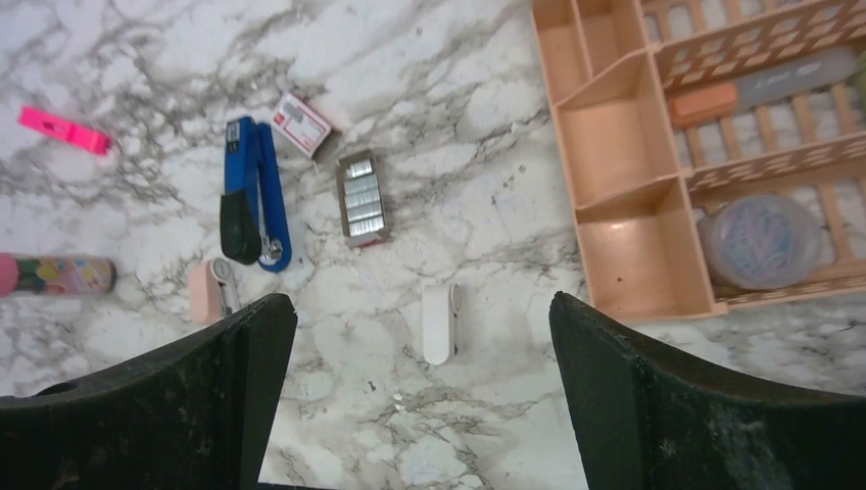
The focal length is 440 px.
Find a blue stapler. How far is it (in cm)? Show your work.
Pixel: (253, 225)
Endpoints: (221, 200), (281, 191)
Span in the image = √((281 - 221)² + (200 - 191)²) = 61 px
Physical span ≈ 5.8 cm
Distance from the camera = focal length · physical span / span in the image = 440 · 5.8 / 61 = 41.8 cm
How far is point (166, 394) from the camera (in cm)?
8.0
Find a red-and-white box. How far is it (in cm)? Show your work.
Pixel: (296, 121)
Endpoints: (287, 137), (311, 109)
Span in the image = √((311 - 287)² + (137 - 109)²) = 37 px
Physical span ≈ 3.5 cm
Distance from the camera = focal length · physical span / span in the image = 440 · 3.5 / 37 = 41.6 cm
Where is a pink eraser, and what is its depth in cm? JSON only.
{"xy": [37, 119], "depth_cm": 54.4}
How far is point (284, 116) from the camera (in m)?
0.429
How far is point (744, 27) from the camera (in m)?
0.261
